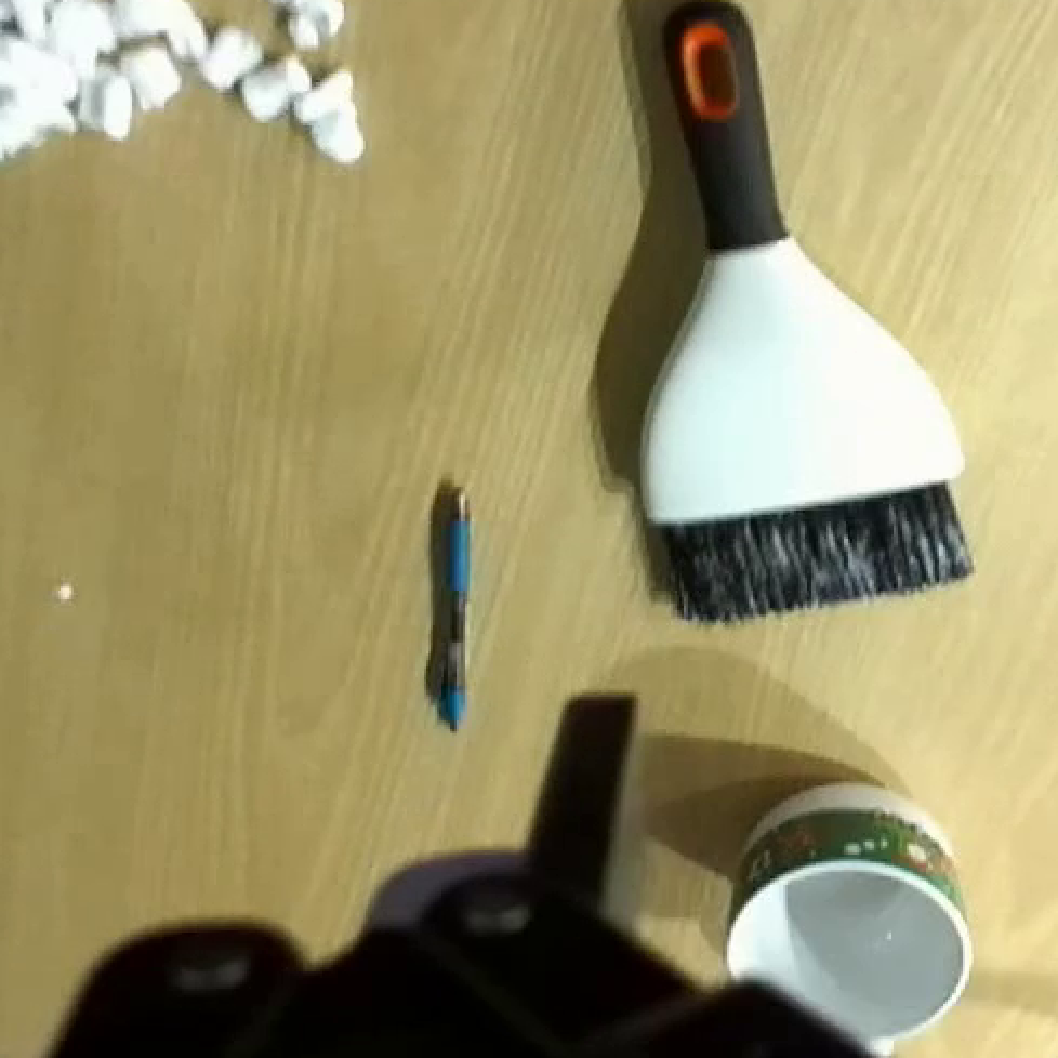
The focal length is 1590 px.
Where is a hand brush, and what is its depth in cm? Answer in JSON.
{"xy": [805, 457], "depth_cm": 75.0}
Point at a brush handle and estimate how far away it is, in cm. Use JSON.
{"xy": [710, 35], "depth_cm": 63.9}
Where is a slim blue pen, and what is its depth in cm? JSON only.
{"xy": [459, 526], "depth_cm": 77.4}
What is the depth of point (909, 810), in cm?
84.9
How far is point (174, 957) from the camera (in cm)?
10.5
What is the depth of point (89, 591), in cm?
80.0
